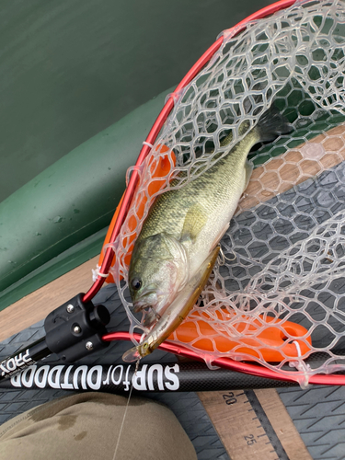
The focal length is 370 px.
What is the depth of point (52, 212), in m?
0.522
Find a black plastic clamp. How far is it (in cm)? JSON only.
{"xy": [76, 328], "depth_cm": 39.0}
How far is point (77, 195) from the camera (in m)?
0.517
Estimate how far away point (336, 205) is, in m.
0.424
